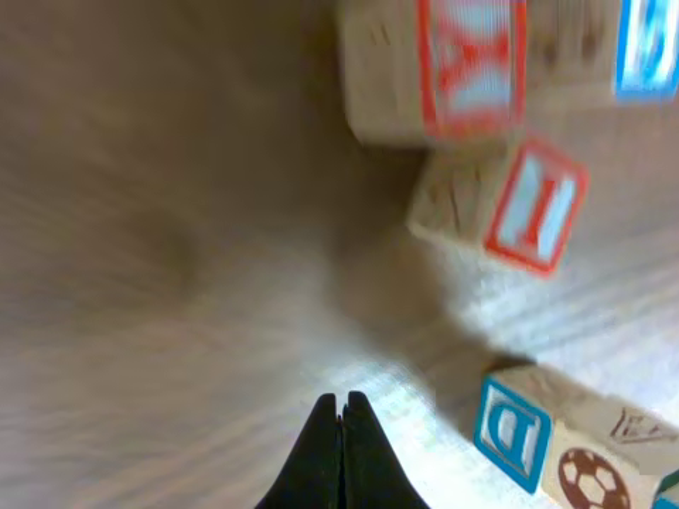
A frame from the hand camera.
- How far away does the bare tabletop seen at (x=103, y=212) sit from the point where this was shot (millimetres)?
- It's about 95 millimetres away.
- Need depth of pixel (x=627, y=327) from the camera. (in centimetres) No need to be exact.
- I'd say 20 centimetres.
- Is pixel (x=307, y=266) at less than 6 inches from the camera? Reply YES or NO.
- YES.
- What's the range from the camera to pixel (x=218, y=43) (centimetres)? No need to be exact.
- It's 10 centimetres away.
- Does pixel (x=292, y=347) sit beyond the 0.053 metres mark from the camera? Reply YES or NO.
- YES.
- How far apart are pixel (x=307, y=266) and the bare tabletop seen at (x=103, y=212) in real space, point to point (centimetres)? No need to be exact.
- Looks like 5 centimetres.
